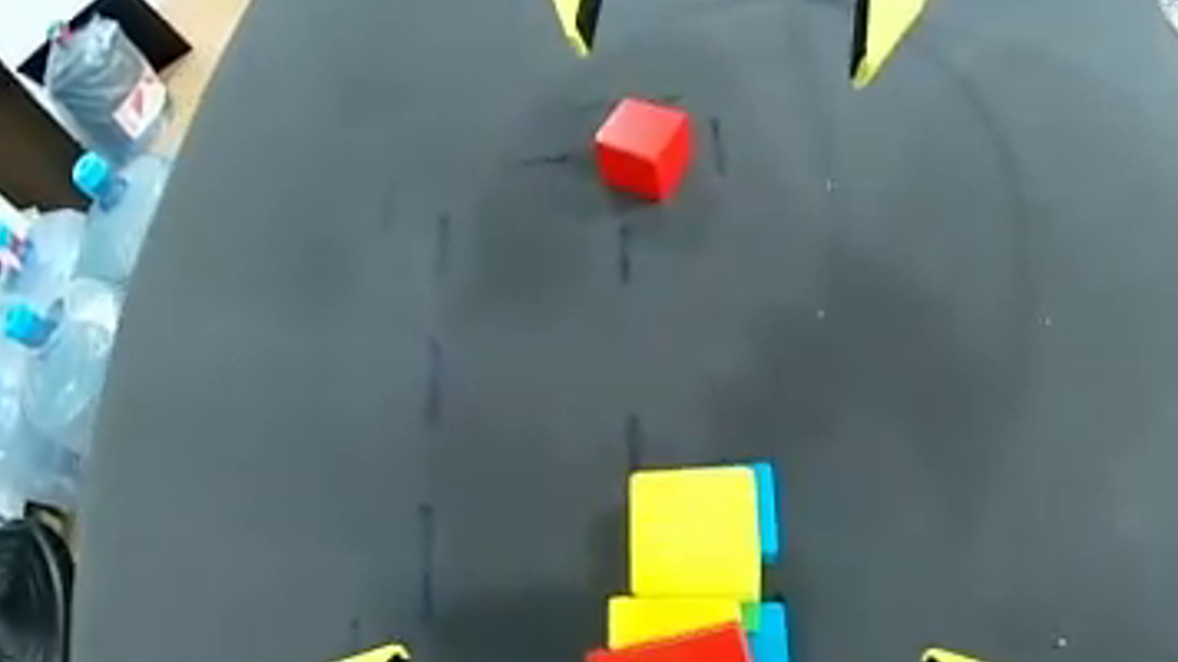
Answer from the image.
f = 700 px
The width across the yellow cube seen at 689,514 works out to 30 mm.
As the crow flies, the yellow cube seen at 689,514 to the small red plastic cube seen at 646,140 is 180 mm.
